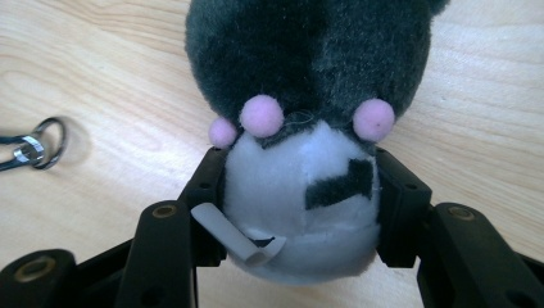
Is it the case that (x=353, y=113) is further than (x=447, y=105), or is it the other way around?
(x=447, y=105)

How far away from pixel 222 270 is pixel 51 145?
11.9 cm

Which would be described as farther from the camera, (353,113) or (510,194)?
(510,194)

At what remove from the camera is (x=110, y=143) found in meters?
0.152

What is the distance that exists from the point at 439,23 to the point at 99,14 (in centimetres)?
17.0

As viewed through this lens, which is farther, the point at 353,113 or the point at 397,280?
the point at 397,280

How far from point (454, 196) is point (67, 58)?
21.3 cm

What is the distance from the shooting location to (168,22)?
0.468ft

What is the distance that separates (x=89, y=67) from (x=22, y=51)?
1.64 inches

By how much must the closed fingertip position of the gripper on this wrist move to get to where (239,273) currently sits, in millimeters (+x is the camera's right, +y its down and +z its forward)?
(-26, 58, 36)

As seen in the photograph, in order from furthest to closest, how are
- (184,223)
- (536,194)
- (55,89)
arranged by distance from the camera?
(55,89)
(536,194)
(184,223)

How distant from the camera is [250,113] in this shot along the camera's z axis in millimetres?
66

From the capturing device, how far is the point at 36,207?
16.2 cm

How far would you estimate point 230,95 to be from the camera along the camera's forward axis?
0.072 metres

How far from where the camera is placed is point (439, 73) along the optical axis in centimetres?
12.8

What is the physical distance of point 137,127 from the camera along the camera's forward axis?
5.89 inches

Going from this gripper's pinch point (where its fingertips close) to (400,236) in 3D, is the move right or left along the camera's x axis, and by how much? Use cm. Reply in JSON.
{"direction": "right", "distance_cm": 2.7}

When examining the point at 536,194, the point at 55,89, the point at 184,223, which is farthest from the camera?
the point at 55,89

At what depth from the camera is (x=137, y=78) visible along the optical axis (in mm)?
147

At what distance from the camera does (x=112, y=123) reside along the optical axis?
15.1cm

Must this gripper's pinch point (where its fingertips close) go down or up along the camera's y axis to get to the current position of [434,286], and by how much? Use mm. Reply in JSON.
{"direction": "down", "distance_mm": 24}

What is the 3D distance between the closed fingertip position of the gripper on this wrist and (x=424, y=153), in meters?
0.067

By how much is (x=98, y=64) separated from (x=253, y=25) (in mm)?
126

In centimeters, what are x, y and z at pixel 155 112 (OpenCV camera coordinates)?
(-6.1, -2.2, 14.8)

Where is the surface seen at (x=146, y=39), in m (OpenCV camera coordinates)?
(-0.065, -0.060, 0.145)

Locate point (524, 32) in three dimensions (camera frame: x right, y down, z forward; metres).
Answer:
(0.111, -0.053, 0.122)
